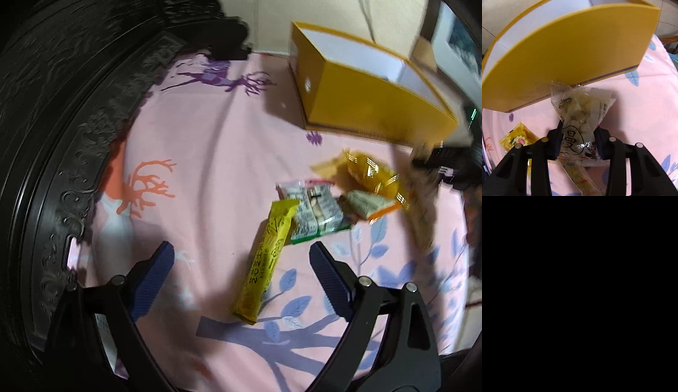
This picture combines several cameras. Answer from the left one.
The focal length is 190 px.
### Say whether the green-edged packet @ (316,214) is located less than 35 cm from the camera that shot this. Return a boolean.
true

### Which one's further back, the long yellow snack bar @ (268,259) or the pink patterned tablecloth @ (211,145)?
pink patterned tablecloth

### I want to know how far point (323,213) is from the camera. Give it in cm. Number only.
18.8

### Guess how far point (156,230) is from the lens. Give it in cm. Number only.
18.5

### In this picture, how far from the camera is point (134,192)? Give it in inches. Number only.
8.1

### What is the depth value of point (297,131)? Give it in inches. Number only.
10.2

